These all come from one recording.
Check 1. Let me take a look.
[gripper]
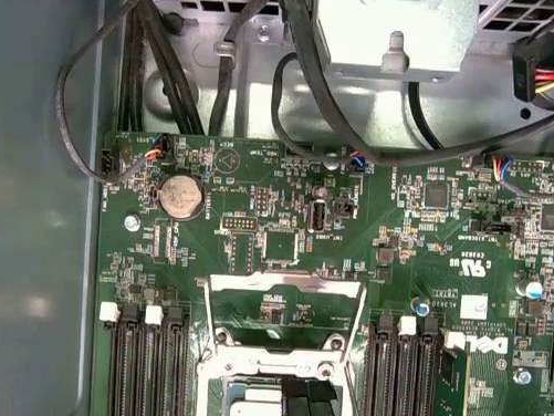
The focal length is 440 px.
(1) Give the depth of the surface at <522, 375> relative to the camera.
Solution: 8.2 inches
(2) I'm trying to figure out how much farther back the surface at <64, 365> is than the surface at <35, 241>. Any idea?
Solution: 1.0 inches
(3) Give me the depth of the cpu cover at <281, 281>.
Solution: 8.2 inches
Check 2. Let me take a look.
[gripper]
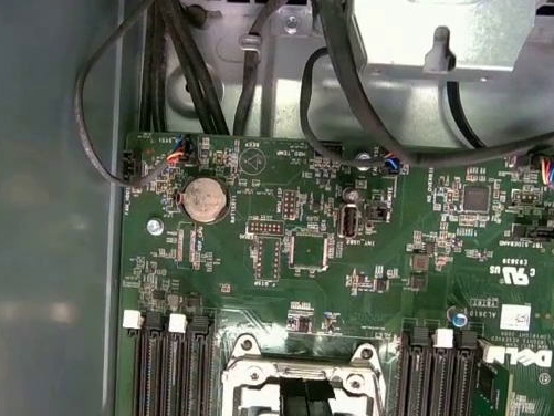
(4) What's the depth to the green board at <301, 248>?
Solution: 7.9 inches
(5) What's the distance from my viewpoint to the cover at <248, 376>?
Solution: 7.7 inches
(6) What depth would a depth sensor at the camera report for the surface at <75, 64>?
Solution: 6.4 inches
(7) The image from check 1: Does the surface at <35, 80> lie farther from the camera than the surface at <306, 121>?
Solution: No
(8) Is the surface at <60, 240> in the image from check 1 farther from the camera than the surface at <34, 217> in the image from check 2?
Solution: Yes
